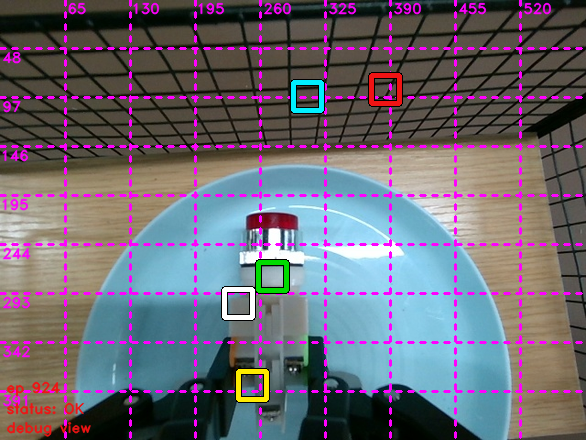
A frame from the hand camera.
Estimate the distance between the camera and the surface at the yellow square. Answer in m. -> 0.138 metres
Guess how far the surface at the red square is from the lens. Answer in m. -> 0.141 metres
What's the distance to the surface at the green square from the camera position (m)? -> 0.147 metres
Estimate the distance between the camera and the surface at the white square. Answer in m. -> 0.142 metres
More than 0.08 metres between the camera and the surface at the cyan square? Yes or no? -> yes
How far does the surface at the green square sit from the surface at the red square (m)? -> 0.088 metres
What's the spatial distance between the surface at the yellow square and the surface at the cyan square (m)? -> 0.116 metres
